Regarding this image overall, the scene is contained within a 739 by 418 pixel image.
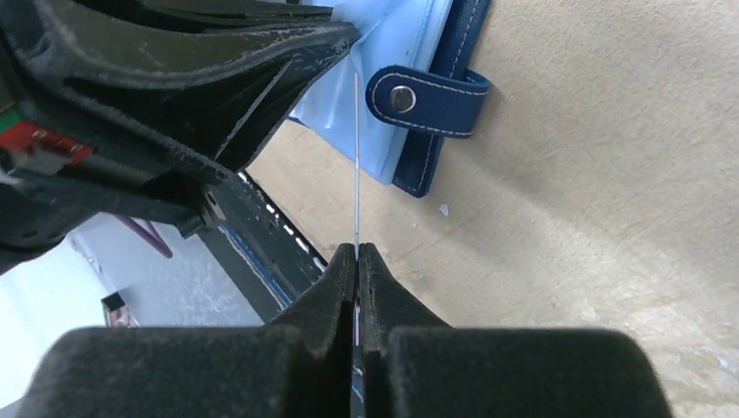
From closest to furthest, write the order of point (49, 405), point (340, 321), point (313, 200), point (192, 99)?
point (49, 405) → point (340, 321) → point (192, 99) → point (313, 200)

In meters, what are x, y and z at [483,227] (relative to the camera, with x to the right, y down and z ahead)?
(0.049, 0.008, 0.184)

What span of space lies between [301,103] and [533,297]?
143mm

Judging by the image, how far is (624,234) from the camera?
14.7 cm

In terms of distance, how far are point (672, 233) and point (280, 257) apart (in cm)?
23.5

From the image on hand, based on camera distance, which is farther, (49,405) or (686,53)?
(686,53)

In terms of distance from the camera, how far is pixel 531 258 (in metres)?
0.175

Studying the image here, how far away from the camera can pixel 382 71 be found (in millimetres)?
146

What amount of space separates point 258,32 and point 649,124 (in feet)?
0.417

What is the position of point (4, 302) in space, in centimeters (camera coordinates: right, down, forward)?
(-200.2, 51.4, 227.4)

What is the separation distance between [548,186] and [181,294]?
0.442m

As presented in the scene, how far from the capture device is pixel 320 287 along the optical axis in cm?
10.0

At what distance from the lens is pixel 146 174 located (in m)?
0.124

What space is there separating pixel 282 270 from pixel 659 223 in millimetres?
235

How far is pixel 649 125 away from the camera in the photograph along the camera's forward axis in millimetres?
130

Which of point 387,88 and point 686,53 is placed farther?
point 387,88

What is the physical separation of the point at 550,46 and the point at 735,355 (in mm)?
116

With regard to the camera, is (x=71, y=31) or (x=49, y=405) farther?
(x=71, y=31)

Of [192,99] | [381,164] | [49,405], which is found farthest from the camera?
[381,164]

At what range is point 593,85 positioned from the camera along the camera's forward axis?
13.6 centimetres

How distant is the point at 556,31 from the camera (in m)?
0.137

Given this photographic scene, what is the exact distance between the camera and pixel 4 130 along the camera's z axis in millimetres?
82

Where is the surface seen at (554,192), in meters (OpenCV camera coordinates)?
(0.068, -0.006, 0.158)
